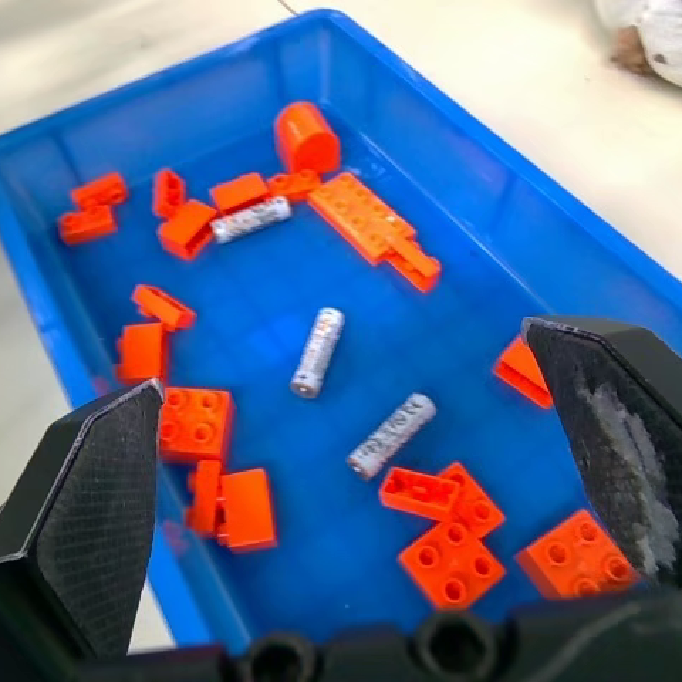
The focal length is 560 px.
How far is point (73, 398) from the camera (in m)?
0.213
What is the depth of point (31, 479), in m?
0.066
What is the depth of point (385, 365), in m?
0.270
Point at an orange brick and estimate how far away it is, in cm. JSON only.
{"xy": [196, 415], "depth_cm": 24.5}
